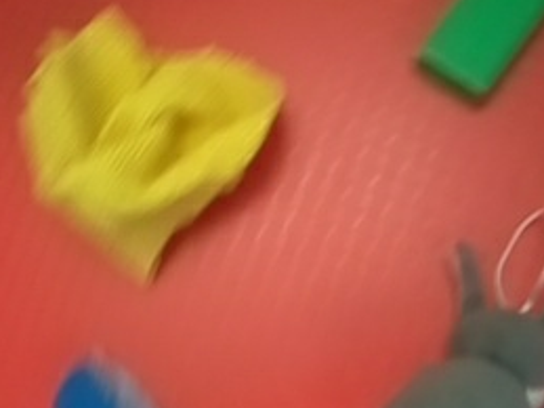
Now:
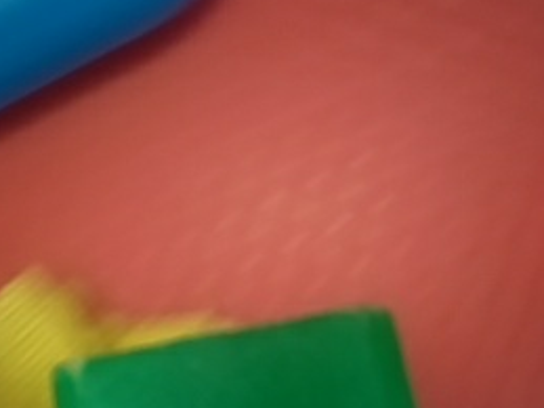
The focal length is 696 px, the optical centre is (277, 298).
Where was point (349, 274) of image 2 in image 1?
[305, 24]
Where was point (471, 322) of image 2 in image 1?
[379, 49]
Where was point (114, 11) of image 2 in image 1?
out of view
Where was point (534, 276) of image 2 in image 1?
[418, 21]
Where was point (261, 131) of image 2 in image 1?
out of view
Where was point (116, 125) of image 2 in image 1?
out of view
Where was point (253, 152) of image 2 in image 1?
out of view
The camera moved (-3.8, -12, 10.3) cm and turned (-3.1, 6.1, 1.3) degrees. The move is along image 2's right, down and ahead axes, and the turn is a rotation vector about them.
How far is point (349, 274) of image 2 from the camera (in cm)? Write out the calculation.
In image 1: (305, 24)
Lens distortion: small
Without the rotation = (305, 24) rotated by (3.1, -6.1, -1.3) degrees = (224, -21)
Shift in y = -21 - 274 = -295 px
Pixels from centre = -21 - 298 = -319 px
Depth = (focal length * move down - pixels from centre * move ahead) / shift = (696 * (-12) - (-319) * 10.3) / (-295) = (-8352 - (-3285.7)) / (-295) = -5066.3 / (-295) = 17.2 cm
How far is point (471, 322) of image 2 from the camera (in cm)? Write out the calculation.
In image 1: (379, 49)
Lens distortion: small
Without the rotation = (379, 49) rotated by (3.1, -6.1, -1.3) degrees = (299, 7)
Shift in y = 7 - 322 = -315 px
Pixels from centre = 7 - 298 = -291 px
Depth = (focal length * move down - pixels from centre * move ahead) / shift = (696 * (-12) - (-291) * 10.3) / (-315) = (-8352 - (-2997.3)) / (-315) = -5354.7 / (-315) = 17.0 cm
